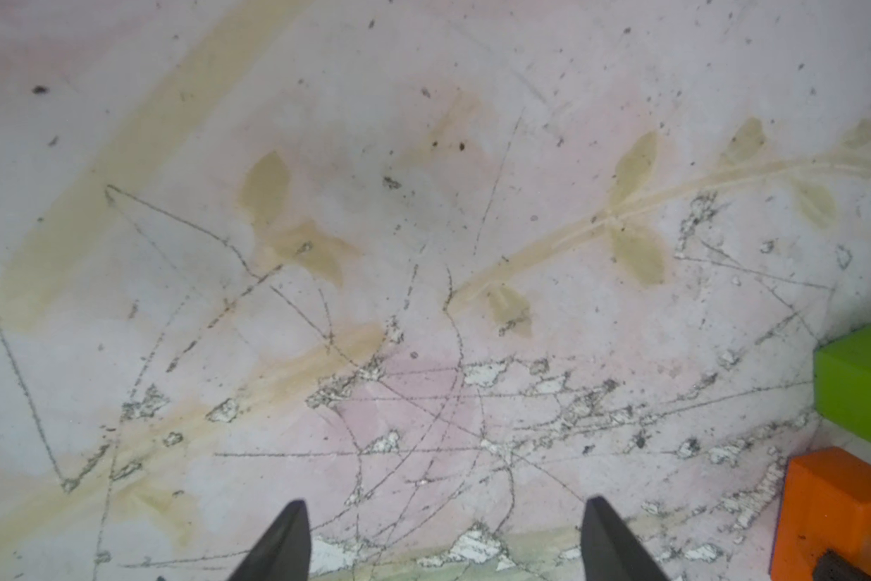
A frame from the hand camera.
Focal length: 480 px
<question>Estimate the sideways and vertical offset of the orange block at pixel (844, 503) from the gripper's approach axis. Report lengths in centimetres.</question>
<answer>It's 15.4 cm right and 7.4 cm down.</answer>
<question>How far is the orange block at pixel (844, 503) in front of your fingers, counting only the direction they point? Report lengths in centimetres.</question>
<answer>Still 6.2 cm.</answer>
